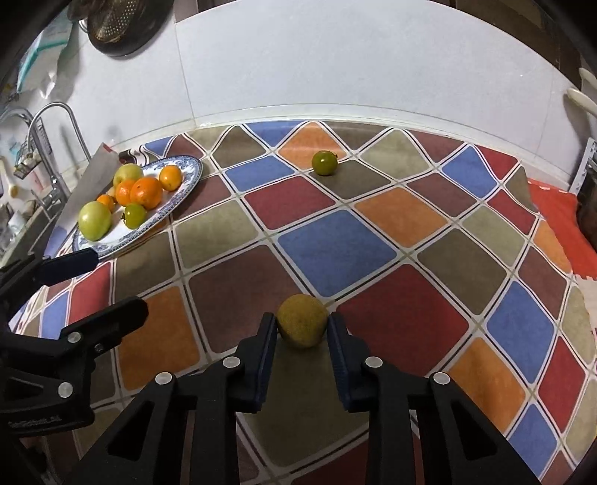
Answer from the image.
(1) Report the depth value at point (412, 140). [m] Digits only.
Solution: 0.239
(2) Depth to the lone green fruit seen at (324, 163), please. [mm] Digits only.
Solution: 229
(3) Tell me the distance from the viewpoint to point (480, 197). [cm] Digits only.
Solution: 20.9
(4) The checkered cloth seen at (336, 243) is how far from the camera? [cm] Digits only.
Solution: 17.4
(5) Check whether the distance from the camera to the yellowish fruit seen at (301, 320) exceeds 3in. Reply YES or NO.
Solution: YES
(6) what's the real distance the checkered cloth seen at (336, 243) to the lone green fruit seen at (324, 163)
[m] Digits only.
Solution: 0.104
